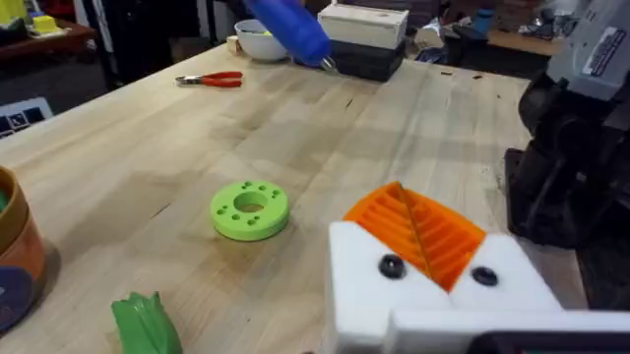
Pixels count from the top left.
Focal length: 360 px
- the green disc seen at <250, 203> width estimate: 3.4 in
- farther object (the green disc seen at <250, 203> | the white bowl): The white bowl
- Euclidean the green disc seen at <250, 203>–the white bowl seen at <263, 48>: 20.1 in
